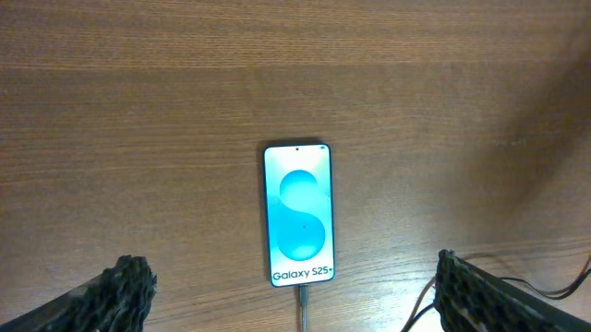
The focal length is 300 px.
In a straight line, how far is the smartphone @ (298,169) from the fingertips? Give it in m.
The fingertips are 0.234 metres from the smartphone @ (298,169).
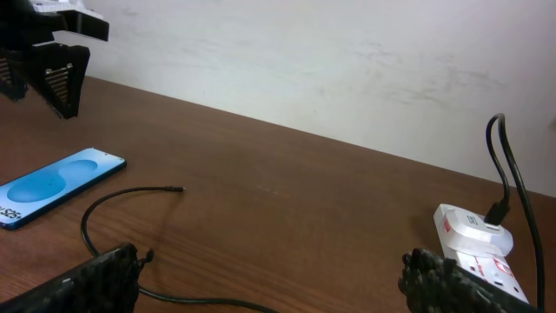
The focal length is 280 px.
In a straight line, how far is the phone @ (43,189) from the fingertips? Give it in m.
The fingertips are 0.367 metres from the phone @ (43,189).
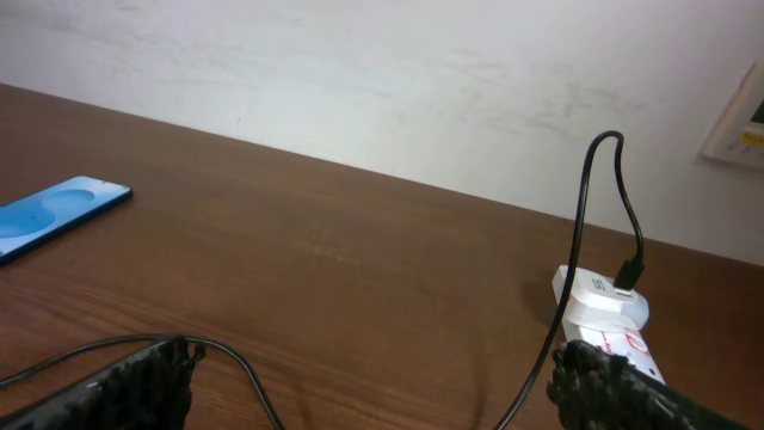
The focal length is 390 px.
In a straight line, how far is the phone @ (51,210) from the fingertips? Give it in m.
The fingertips are 0.444 metres from the phone @ (51,210).
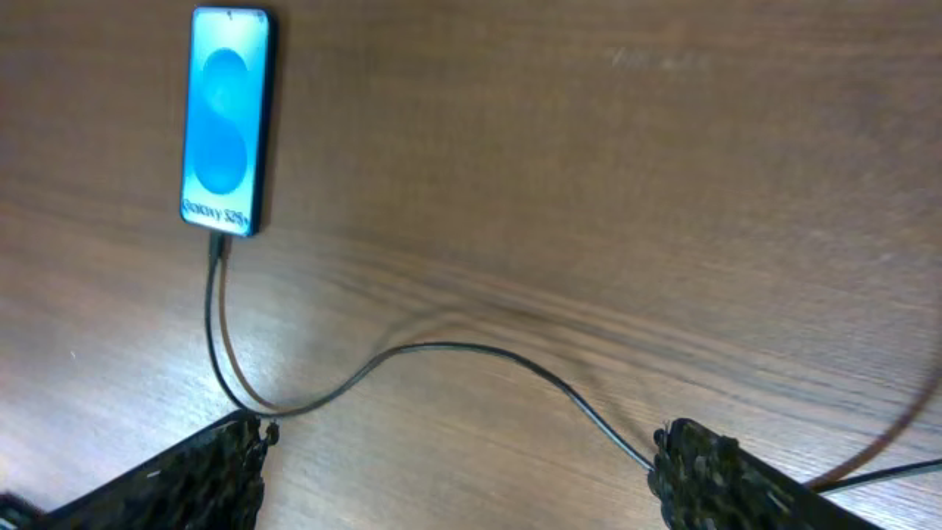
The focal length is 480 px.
In a straight line, how far is the smartphone @ (233,30) from the fingertips? Give it in m.
The fingertips are 0.353 metres from the smartphone @ (233,30).
